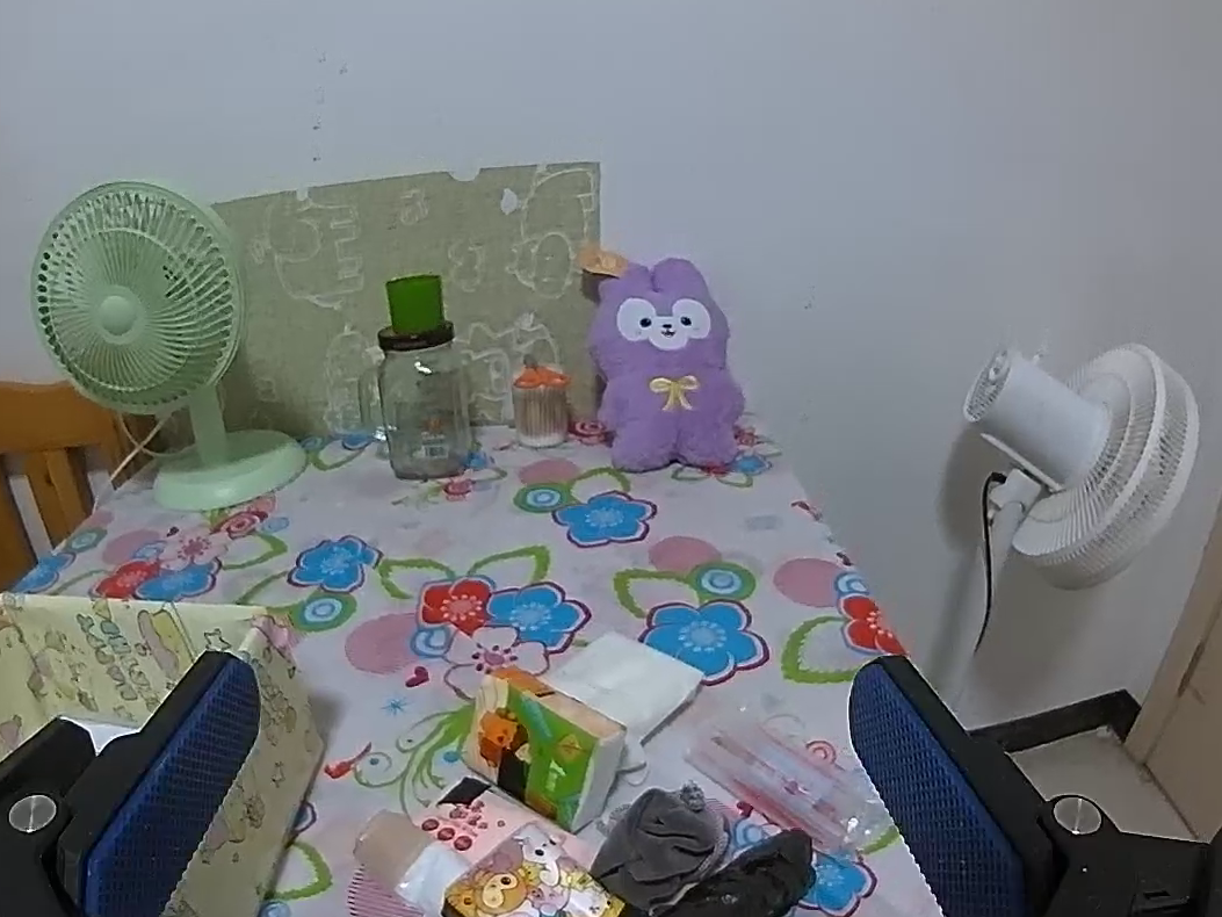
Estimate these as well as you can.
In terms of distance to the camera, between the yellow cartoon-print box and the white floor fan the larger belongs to the white floor fan.
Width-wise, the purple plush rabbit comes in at 128 millimetres.
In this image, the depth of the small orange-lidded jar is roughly 717 millimetres.
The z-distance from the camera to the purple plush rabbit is 659 millimetres.
